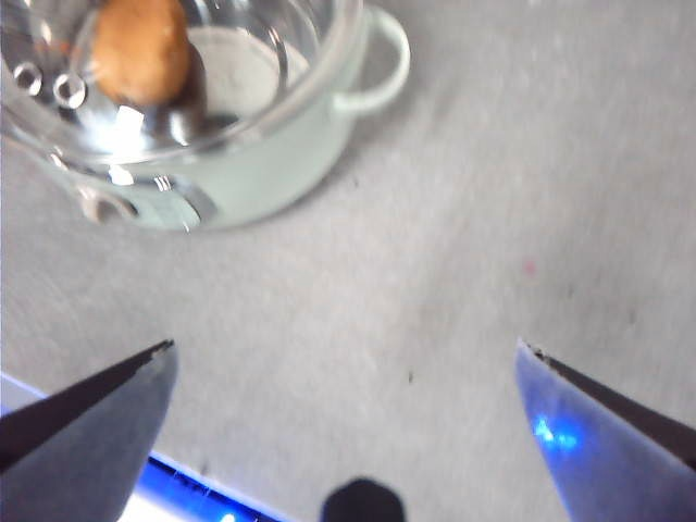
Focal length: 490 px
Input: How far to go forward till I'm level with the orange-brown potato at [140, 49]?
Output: roughly 23.4 centimetres
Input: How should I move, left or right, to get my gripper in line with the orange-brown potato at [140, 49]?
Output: left
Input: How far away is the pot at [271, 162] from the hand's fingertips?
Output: roughly 20.0 centimetres
